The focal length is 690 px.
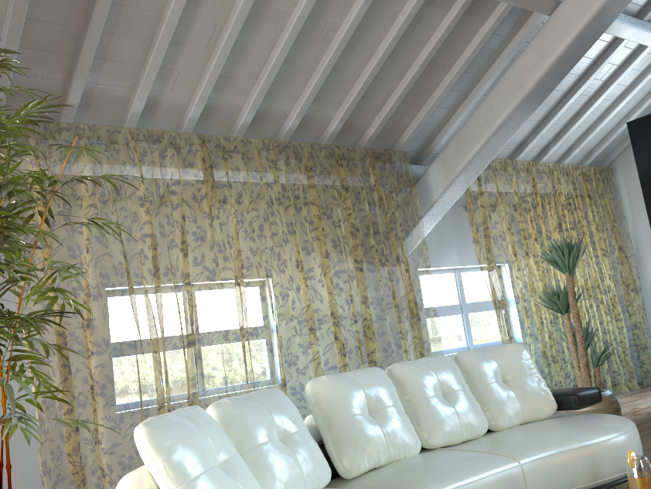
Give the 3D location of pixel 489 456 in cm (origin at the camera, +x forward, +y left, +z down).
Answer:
(284, -67, 87)

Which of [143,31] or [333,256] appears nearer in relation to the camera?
[143,31]

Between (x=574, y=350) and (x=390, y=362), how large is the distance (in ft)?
17.5

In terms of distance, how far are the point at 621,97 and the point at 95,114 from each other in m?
5.41

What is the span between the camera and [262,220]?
10574 millimetres

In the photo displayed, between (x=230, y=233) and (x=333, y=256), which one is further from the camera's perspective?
(x=333, y=256)

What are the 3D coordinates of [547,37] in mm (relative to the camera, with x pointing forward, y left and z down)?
(5247, -1718, -1605)

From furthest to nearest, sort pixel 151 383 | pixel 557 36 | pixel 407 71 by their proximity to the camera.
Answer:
1. pixel 151 383
2. pixel 407 71
3. pixel 557 36

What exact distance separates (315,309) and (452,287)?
3189mm

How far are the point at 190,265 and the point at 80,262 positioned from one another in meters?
1.54

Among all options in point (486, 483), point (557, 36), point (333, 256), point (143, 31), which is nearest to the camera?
point (486, 483)

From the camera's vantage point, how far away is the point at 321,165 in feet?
35.6

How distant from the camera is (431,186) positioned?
6.29 metres

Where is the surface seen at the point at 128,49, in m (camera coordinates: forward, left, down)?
(4.31, 1.24, -1.23)

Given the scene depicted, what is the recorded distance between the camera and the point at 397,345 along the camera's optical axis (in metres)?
10.9

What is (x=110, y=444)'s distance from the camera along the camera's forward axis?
9.03 m

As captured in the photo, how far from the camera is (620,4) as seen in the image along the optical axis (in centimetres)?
496

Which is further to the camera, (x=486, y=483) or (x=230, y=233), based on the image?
(x=230, y=233)

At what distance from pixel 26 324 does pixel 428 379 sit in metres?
1.82

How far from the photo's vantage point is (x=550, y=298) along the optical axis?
560 cm

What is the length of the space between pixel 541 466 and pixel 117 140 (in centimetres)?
865

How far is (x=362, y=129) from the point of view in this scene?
5928 millimetres

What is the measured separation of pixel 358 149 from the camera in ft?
35.8
